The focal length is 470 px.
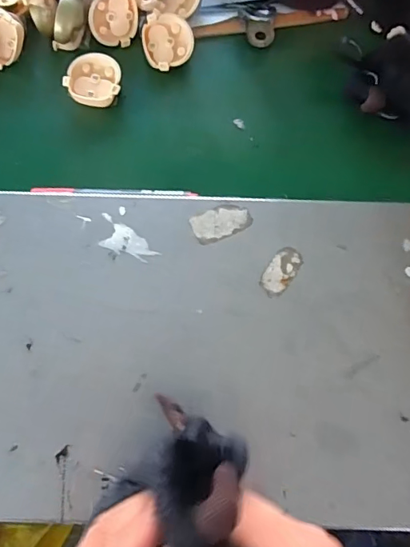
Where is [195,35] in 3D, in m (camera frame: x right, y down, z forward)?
(-0.010, -0.231, 0.445)

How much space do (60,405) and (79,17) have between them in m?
0.344

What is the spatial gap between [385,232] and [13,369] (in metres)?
0.310

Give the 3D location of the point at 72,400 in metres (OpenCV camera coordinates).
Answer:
(-0.097, 0.091, 0.339)

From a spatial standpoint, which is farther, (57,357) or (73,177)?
(73,177)

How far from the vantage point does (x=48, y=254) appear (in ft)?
1.179

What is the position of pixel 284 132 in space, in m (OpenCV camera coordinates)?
(0.073, -0.133, 0.442)

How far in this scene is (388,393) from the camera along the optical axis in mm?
363

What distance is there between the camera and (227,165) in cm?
43.0

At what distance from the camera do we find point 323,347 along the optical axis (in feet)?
1.193

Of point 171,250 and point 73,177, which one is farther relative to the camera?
point 73,177

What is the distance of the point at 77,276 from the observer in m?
0.358

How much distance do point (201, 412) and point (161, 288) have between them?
3.78 inches

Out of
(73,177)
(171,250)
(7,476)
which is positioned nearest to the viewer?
(7,476)

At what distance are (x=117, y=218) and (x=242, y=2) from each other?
0.267 m

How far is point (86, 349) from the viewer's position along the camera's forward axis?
1.136ft

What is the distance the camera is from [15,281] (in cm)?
35.5

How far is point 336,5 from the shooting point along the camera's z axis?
0.465 metres

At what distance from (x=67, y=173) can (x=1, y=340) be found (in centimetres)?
16.1

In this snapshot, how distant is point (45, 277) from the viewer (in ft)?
1.169

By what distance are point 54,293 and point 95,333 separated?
0.045 metres

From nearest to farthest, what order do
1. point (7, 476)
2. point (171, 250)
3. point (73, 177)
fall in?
point (7, 476), point (171, 250), point (73, 177)

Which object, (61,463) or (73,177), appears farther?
(73,177)
